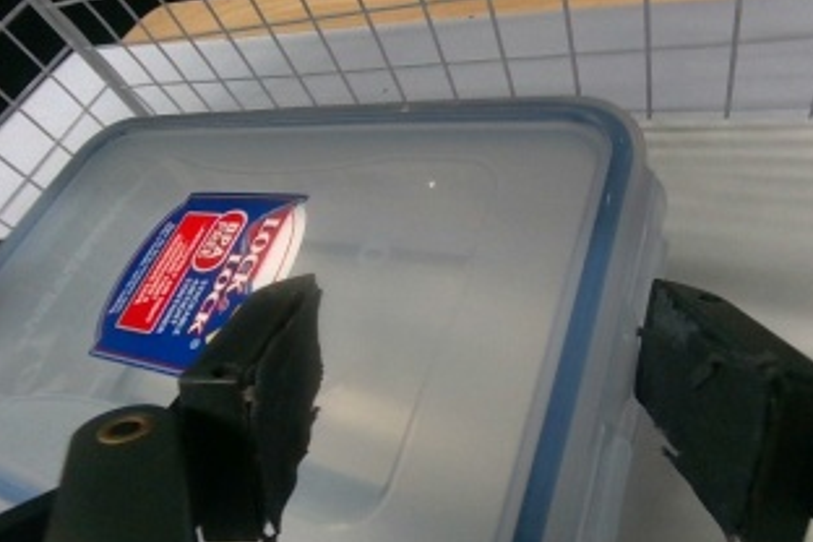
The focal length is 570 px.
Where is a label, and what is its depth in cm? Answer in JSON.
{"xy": [204, 280], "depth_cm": 15.1}
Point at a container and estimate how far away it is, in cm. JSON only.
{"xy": [394, 308], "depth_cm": 11.8}
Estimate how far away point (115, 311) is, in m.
0.156
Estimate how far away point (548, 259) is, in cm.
10.8
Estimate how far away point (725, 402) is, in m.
0.074
